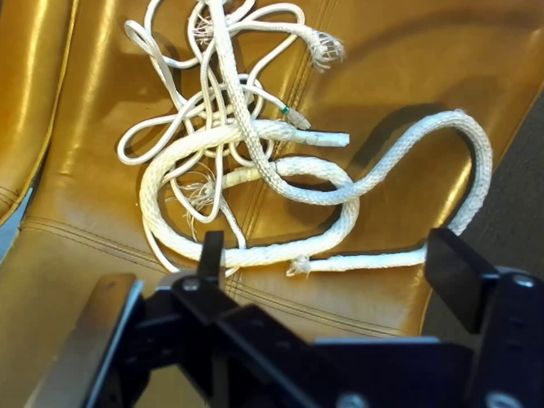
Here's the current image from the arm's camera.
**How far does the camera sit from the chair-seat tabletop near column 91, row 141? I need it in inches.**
15.7in

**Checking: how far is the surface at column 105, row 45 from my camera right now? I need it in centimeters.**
38.1cm

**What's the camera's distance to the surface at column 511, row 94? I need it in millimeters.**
410mm

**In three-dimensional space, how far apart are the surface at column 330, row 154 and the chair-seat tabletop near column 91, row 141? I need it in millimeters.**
235mm

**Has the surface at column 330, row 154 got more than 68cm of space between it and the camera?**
No

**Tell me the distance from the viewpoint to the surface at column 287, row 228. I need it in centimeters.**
43.7cm

